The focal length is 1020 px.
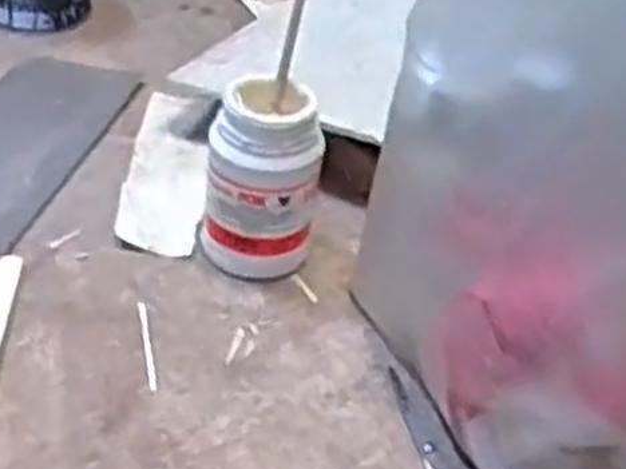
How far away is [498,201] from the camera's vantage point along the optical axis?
0.580 m

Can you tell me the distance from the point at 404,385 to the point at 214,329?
0.432 ft

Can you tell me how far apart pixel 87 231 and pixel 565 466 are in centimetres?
37.6

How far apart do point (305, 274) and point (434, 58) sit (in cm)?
20.6

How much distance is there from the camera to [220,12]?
3.432 ft

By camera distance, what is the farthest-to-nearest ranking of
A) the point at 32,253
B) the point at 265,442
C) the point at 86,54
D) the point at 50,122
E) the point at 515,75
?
the point at 86,54, the point at 50,122, the point at 32,253, the point at 265,442, the point at 515,75

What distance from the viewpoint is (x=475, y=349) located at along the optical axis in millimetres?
576

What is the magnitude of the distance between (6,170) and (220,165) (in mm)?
208

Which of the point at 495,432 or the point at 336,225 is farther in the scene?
the point at 336,225

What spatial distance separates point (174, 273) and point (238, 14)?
0.408 m

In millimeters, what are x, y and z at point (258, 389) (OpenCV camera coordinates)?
(-35, 100, 658)

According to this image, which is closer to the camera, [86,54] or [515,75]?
[515,75]

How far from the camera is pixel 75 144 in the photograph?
841mm

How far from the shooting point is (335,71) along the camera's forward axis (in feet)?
2.873

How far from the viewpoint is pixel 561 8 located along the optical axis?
0.548 m

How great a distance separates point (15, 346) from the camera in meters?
0.657

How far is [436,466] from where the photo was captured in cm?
62.3

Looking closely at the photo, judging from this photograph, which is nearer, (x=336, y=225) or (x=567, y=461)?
(x=567, y=461)

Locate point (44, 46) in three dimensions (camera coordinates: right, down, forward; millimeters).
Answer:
(-253, -178, 949)

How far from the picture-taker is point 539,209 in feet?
1.843

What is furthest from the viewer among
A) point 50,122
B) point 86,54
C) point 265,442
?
point 86,54

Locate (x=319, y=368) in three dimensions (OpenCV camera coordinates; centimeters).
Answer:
(0.4, 8.9, 68.2)

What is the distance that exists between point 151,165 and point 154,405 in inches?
9.71
